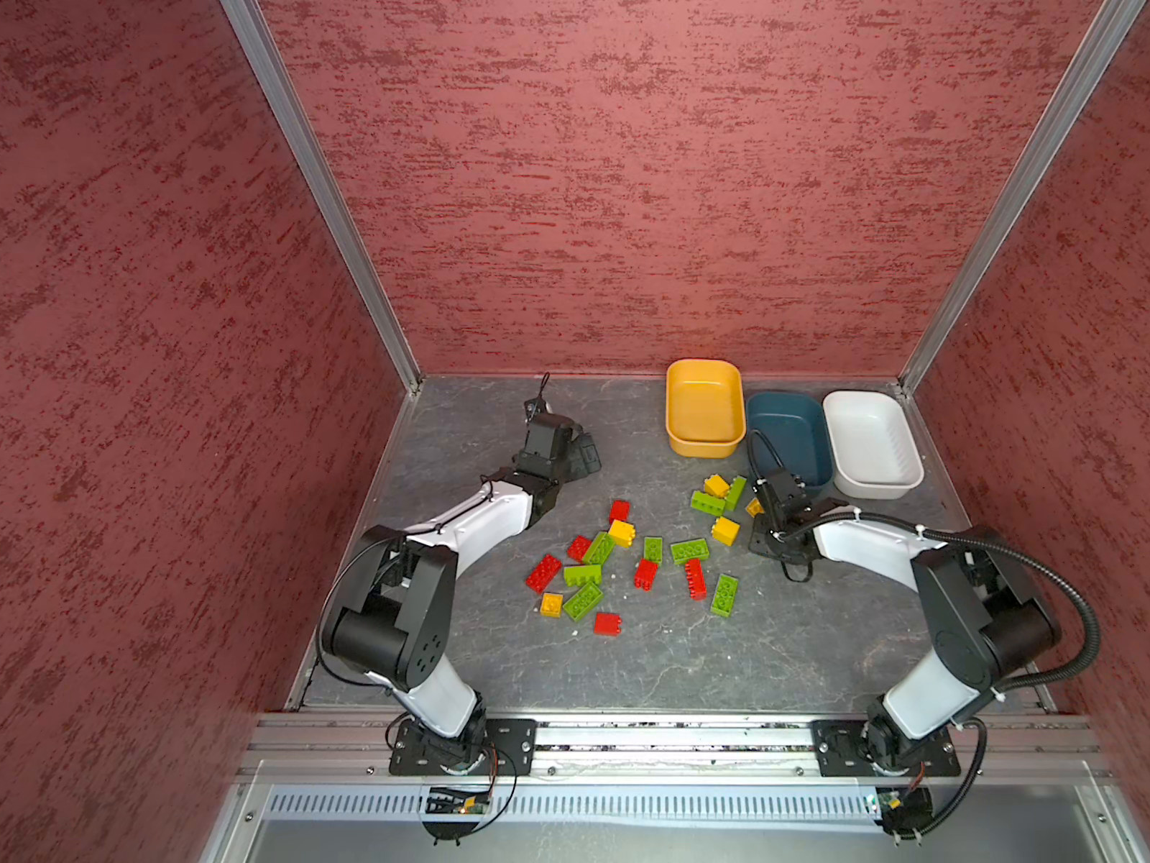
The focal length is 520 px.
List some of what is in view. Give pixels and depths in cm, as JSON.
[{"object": "small orange lego brick", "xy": [551, 605], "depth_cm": 88.4}]
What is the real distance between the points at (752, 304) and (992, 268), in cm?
45.5
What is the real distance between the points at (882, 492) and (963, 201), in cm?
55.6
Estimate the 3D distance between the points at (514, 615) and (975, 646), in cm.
67.0
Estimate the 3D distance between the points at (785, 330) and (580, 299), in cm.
46.0
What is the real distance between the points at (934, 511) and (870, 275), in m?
0.49
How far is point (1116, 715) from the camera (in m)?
0.73
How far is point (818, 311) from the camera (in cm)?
112.2
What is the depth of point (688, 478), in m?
1.06
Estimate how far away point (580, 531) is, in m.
0.99
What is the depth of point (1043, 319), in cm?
87.6
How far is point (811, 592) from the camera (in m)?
0.91
